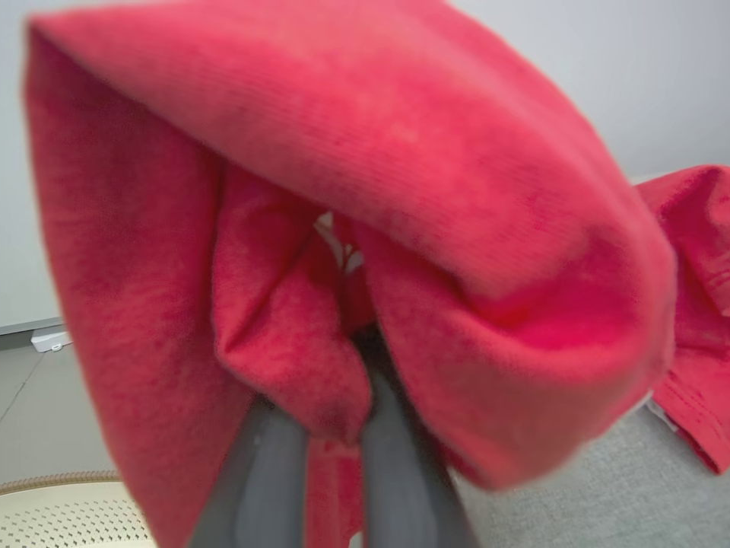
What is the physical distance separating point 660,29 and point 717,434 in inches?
31.54

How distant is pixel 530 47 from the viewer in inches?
25.63

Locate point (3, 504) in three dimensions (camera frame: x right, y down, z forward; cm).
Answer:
(-42.6, 27.3, 38.5)

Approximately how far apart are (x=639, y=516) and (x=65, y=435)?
79.9 centimetres

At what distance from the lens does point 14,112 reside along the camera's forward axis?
52.0 centimetres

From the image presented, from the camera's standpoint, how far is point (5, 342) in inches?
30.84

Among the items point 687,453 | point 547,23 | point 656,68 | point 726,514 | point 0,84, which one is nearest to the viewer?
point 726,514

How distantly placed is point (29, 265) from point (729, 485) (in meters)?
0.972

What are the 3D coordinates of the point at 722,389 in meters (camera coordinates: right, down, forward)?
(0.193, 0.062, 0.205)

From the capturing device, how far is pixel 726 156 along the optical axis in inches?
35.14

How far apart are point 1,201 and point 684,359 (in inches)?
36.01

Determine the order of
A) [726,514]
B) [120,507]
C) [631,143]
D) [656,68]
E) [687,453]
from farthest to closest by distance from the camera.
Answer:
[631,143] → [656,68] → [120,507] → [687,453] → [726,514]

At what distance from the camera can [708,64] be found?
0.741 meters

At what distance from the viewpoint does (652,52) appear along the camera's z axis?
2.304ft

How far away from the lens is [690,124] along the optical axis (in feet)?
2.683

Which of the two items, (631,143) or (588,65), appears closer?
(588,65)

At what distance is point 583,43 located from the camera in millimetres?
667

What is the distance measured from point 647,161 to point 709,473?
87.1 cm

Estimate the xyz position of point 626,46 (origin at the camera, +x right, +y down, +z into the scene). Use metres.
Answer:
(0.478, -0.416, 0.687)

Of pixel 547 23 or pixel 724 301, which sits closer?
pixel 724 301

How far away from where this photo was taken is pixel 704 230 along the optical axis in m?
0.200

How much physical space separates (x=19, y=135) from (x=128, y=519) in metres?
0.603

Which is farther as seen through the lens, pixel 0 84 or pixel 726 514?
pixel 0 84
